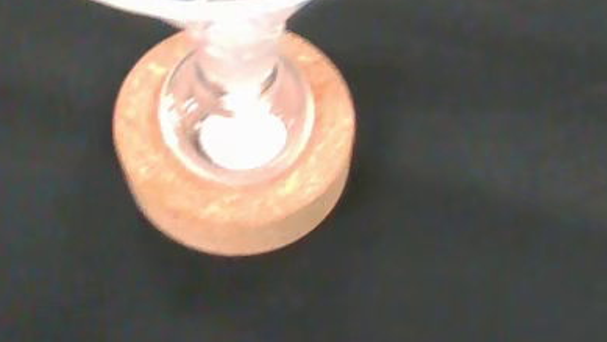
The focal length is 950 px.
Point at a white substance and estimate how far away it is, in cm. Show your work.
Position in the image: (242, 142)
Endpoints: (201, 146), (286, 136)
Size in the image = sqrt((286 - 201)^2 + (146 - 136)^2) = 86 px
True size: about 2.8 cm
Depth = focal length * true size / size in the image = 950 * 2.8 / 86 = 30.9 cm
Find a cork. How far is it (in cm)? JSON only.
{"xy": [214, 217], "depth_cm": 30.9}
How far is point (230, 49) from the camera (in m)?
0.269
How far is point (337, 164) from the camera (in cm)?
32.4
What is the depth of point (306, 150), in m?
0.321
